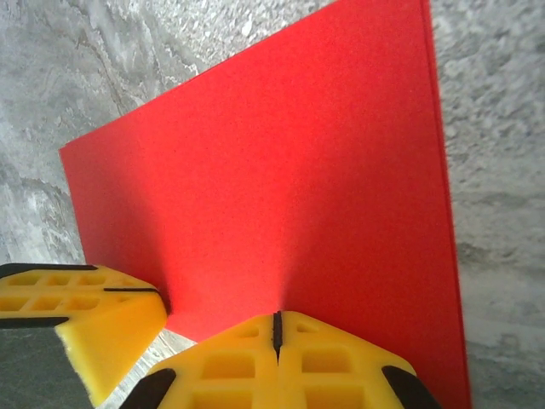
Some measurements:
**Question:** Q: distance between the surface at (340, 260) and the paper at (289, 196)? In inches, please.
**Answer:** 0.8 inches

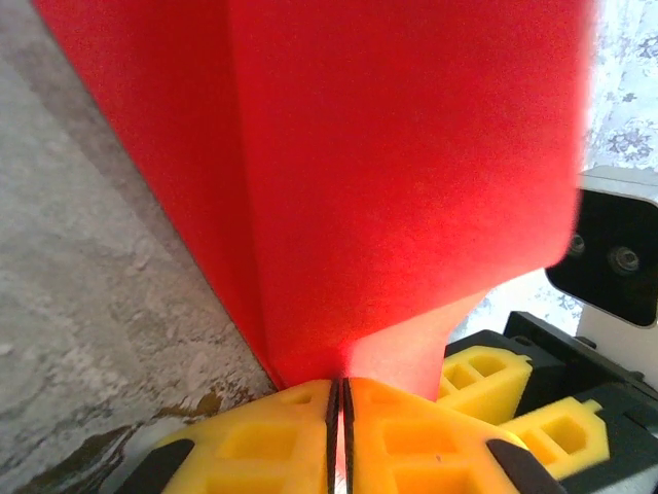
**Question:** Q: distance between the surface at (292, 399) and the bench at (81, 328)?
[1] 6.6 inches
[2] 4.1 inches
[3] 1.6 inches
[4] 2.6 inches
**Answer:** 3

